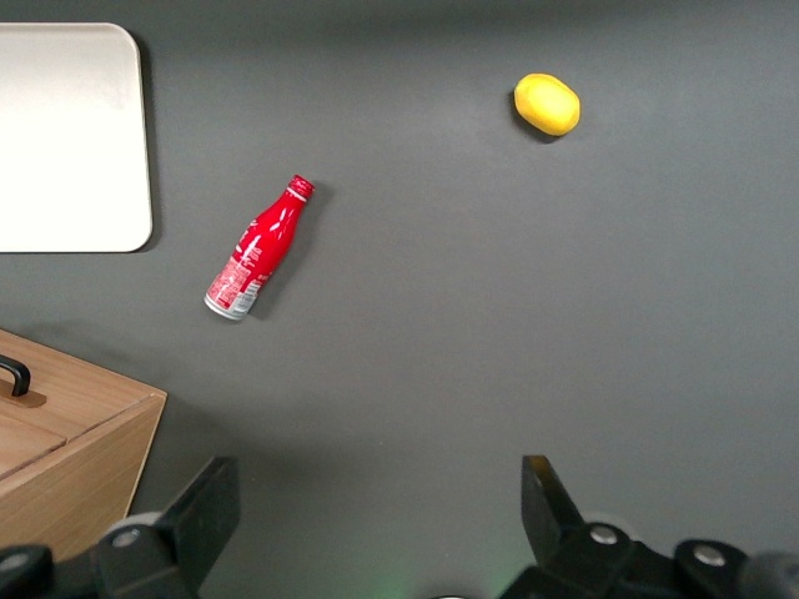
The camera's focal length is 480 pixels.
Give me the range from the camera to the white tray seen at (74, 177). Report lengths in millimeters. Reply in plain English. The distance between the lens and the white tray seen at (74, 177) is 583 mm.
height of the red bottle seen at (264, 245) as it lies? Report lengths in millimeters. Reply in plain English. The red bottle seen at (264, 245) stands 47 mm high.
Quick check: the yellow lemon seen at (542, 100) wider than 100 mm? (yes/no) No.
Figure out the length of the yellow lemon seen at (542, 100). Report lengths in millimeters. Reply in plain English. The span of the yellow lemon seen at (542, 100) along its longest direction is 80 mm.
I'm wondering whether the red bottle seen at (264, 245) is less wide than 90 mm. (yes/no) Yes.
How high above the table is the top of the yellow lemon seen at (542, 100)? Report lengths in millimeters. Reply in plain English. Measured up from the table, the highest point of the yellow lemon seen at (542, 100) is at 49 mm.
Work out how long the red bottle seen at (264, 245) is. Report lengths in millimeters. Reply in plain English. Measured end to end, the red bottle seen at (264, 245) is approximately 187 mm.
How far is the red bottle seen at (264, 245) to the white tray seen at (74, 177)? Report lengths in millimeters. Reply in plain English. Measured in 3D, the distance from the red bottle seen at (264, 245) to the white tray seen at (74, 177) is 261 mm.
